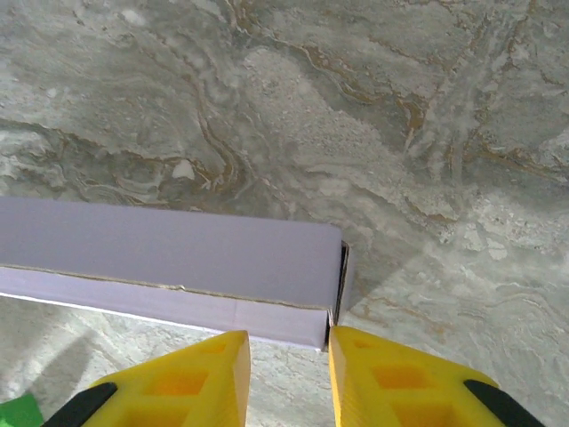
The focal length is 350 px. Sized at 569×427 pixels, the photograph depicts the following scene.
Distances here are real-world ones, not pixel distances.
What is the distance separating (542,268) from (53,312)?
0.40 m

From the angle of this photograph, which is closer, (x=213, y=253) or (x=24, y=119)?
(x=213, y=253)

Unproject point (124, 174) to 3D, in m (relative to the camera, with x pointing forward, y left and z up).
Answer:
(0.319, 0.148, 0.036)

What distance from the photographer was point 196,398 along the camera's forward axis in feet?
0.20

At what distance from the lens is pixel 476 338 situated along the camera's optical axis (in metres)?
0.24

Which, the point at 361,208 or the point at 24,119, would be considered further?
the point at 24,119

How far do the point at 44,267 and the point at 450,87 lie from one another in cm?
29.3

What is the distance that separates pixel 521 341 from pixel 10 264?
0.30m

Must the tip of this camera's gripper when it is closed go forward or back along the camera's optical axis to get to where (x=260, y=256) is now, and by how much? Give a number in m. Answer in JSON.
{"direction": "forward", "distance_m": 0.034}

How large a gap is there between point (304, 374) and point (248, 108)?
0.22 metres

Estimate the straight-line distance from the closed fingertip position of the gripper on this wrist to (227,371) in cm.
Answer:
2.8

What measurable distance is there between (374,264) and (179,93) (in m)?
0.23

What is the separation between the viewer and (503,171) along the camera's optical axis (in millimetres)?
254

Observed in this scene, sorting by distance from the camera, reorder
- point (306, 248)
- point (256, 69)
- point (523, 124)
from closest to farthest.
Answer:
point (306, 248), point (523, 124), point (256, 69)

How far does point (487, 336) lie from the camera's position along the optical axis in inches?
9.33

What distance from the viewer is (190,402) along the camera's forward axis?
0.06 m

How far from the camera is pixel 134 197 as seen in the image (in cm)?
31.3

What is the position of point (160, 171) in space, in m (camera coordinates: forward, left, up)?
(0.312, 0.113, 0.038)

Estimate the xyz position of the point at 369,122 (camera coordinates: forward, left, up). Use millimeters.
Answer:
(282, -68, 74)

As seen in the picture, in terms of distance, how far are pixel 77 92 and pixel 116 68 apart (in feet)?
0.15

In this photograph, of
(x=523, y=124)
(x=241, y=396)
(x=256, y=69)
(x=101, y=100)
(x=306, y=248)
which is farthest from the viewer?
(x=101, y=100)

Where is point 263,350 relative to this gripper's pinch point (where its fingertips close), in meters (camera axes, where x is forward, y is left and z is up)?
(0.171, 0.018, -0.069)

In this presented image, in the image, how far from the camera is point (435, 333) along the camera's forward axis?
24.4 cm

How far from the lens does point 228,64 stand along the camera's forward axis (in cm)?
31.9

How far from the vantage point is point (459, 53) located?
27.7 cm

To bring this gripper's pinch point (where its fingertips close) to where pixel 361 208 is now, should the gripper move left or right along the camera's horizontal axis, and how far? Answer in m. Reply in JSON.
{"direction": "right", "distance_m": 0.058}

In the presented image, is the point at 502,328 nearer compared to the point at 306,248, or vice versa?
the point at 306,248
